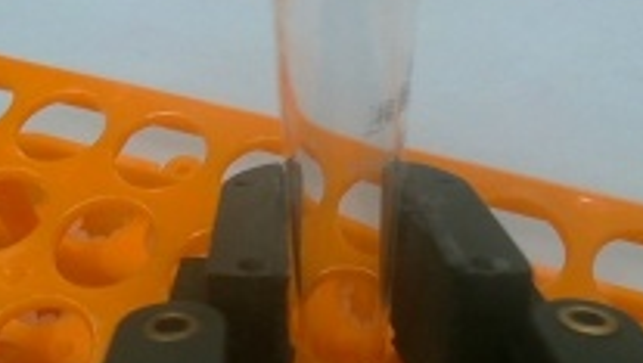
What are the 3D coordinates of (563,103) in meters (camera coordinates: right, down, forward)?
(0.073, -0.023, 0.211)

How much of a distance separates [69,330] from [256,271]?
1.88 inches

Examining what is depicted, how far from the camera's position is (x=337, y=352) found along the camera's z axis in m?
0.090

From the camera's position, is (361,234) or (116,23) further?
(116,23)

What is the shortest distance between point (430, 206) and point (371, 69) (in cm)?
2.4

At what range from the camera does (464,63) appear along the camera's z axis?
22.3 centimetres

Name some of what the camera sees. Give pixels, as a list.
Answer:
- clear glass test tube (340,29)

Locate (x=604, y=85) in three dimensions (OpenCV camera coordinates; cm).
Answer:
(8.8, -3.0, 21.6)

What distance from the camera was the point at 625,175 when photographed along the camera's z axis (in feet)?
0.628

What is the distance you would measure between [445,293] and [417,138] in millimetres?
128

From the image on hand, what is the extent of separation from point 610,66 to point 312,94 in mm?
178

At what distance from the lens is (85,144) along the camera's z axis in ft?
0.451

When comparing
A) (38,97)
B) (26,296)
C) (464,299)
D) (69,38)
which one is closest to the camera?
(464,299)

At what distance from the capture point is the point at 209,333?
0.070 metres

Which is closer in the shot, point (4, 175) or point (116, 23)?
point (4, 175)

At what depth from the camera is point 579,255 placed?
0.116 metres

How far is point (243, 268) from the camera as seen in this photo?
0.077m

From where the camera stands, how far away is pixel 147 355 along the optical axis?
0.066m
